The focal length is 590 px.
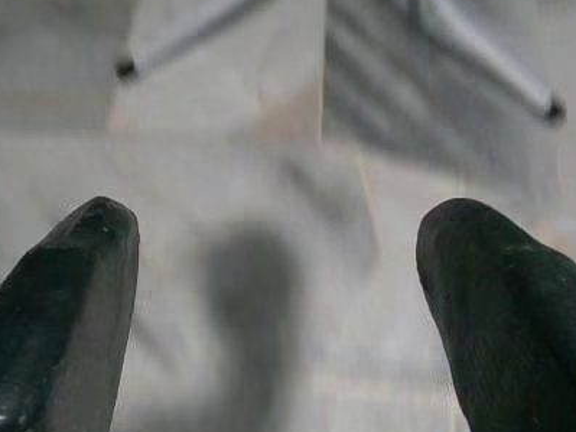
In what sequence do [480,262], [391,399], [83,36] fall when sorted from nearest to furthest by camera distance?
[480,262] → [391,399] → [83,36]

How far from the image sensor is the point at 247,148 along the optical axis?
793 millimetres

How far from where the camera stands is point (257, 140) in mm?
797

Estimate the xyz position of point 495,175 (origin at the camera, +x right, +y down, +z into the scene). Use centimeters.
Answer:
(27.2, -5.4, 79.9)

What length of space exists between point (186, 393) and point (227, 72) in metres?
0.436

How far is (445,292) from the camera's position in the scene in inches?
3.67

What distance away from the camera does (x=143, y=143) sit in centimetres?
79.1

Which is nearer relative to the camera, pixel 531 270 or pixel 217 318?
pixel 531 270

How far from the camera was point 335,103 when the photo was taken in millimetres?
823

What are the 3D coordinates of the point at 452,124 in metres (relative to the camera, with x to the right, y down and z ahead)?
(0.223, -0.125, 0.821)

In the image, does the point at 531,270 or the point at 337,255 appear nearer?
the point at 531,270

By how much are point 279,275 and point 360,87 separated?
294 mm

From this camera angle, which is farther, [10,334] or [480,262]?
[480,262]

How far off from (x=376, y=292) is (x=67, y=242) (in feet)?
2.216

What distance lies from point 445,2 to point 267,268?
0.390 metres

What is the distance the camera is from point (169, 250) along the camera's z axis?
0.737 m

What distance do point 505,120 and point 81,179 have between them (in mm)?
583

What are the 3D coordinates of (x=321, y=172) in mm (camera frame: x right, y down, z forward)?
(42, -58, 785)

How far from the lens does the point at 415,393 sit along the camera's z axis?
69.5 centimetres

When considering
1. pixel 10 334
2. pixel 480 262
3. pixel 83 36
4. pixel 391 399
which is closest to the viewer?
pixel 10 334

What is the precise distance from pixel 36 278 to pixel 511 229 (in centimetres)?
6.3

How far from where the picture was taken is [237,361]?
0.694 m

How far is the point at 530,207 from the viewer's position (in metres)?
0.789
